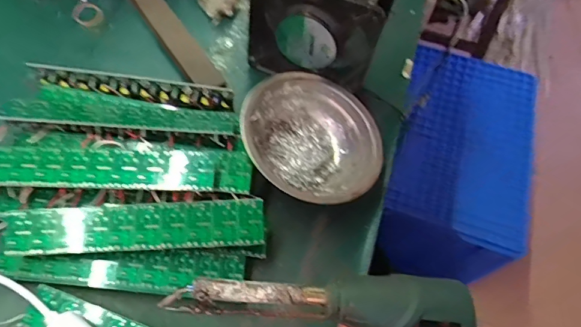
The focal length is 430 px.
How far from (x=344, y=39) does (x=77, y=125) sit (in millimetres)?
255

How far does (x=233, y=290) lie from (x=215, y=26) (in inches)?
13.35

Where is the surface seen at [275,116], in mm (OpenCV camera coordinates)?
(-17, -46, 420)

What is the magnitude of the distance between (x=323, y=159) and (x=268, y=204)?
71 millimetres

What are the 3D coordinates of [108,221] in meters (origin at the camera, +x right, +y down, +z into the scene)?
(-0.145, 0.046, 0.320)

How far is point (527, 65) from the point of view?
65.76 inches

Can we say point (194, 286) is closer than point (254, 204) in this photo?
Yes

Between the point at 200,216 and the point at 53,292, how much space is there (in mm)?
132

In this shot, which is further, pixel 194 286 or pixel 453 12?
pixel 453 12

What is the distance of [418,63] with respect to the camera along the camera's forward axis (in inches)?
44.42

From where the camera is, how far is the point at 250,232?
33.5 centimetres

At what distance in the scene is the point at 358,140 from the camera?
419 millimetres

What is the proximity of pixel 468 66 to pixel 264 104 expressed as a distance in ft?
2.915

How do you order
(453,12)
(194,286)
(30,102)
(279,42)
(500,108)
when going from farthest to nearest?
1. (500,108)
2. (453,12)
3. (279,42)
4. (30,102)
5. (194,286)

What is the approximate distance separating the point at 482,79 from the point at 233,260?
0.990 metres

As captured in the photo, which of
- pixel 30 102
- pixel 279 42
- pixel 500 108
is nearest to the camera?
pixel 30 102

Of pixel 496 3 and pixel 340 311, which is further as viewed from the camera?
pixel 496 3

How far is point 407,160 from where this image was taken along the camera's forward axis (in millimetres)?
1008

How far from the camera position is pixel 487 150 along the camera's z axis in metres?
1.072

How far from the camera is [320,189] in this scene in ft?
1.316

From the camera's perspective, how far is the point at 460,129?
1.086 m

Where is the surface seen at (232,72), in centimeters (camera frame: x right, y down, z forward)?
(-6.5, -10.0, 47.1)

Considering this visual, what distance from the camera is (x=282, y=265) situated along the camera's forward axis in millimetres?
365
